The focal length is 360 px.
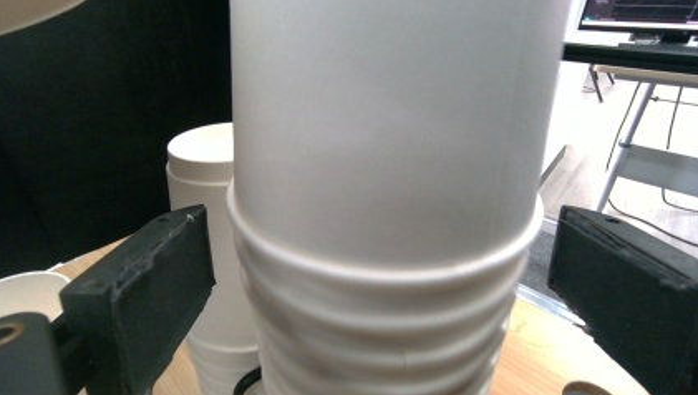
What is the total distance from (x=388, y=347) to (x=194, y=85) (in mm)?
1286

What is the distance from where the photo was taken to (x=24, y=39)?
864 millimetres

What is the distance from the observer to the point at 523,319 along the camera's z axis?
38.6cm

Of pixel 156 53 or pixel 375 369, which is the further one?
pixel 156 53

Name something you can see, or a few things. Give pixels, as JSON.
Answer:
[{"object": "monitor", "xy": [640, 19]}]

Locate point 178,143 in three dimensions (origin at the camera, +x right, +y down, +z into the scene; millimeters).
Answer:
(-83, -26, 174)

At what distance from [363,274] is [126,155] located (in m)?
1.268

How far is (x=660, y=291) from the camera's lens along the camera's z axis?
61 millimetres

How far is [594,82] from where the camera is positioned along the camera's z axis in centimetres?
337.8

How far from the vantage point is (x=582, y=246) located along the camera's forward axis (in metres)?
0.075

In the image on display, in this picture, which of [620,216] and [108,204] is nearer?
[108,204]

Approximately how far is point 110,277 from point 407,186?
57 millimetres

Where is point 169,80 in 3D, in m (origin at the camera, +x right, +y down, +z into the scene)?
(-0.565, -0.369, 1.129)

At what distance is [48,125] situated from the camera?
0.960 meters

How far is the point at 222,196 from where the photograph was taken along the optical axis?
0.167 metres

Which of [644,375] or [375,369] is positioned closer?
[644,375]

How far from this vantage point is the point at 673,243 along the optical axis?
1513mm
